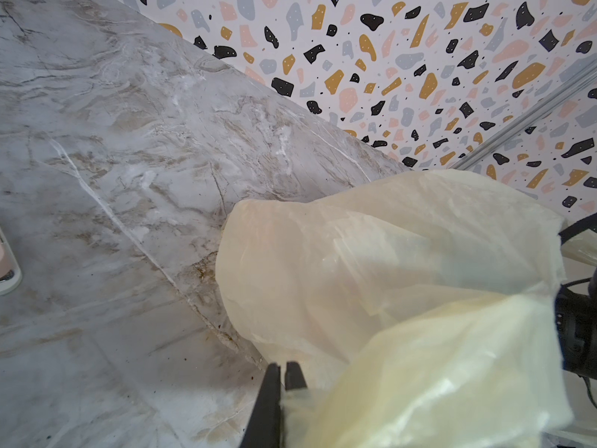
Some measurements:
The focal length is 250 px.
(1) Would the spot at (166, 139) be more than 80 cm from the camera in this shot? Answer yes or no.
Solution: no
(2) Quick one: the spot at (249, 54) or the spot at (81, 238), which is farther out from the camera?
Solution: Looks like the spot at (249, 54).
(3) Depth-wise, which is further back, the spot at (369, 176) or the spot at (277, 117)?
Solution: The spot at (369, 176) is deeper.
